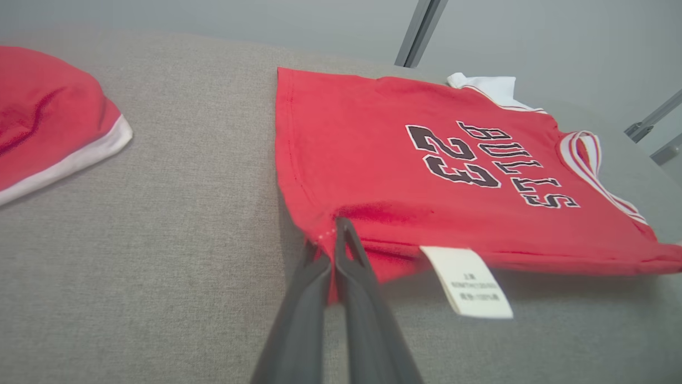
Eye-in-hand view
nearer item, pixel (107,119) vs pixel (480,70) ... Pixel (107,119)
nearer item, pixel (370,308) vs pixel (203,161) ... Pixel (370,308)
nearer item, pixel (100,65) vs pixel (586,330) ... Pixel (586,330)
